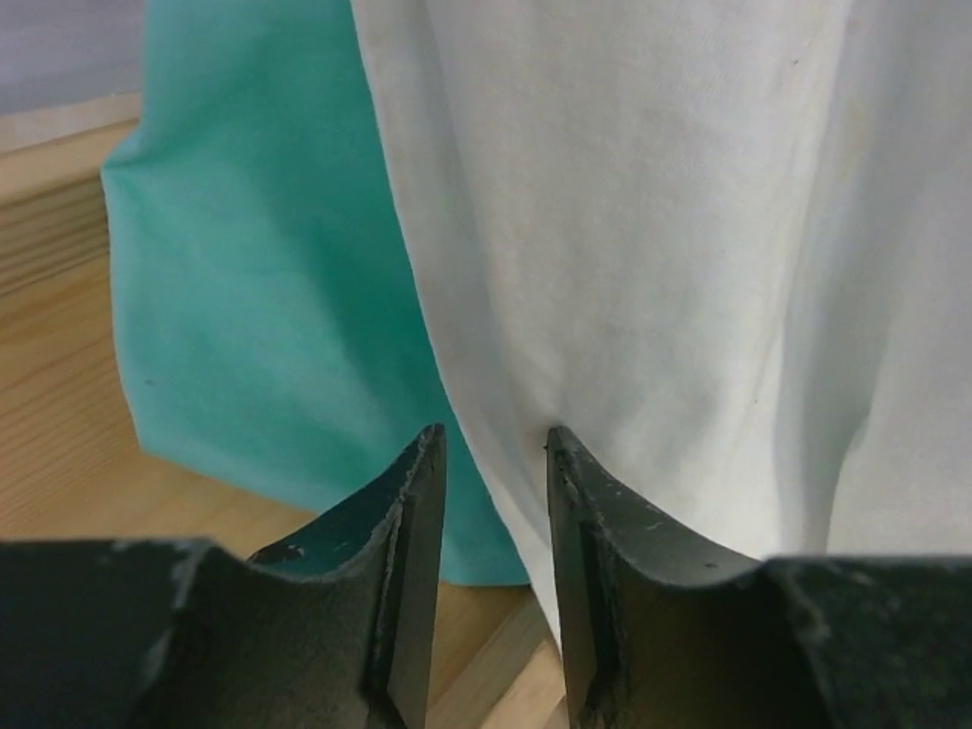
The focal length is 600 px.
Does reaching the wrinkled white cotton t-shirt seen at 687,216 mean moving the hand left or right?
right
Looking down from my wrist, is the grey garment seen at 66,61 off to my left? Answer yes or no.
yes
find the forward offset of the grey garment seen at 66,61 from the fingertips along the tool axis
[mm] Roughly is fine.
approx. 173 mm
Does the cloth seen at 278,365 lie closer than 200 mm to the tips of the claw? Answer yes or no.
yes
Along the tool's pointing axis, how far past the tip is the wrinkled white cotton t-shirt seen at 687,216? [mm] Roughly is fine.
approx. 26 mm
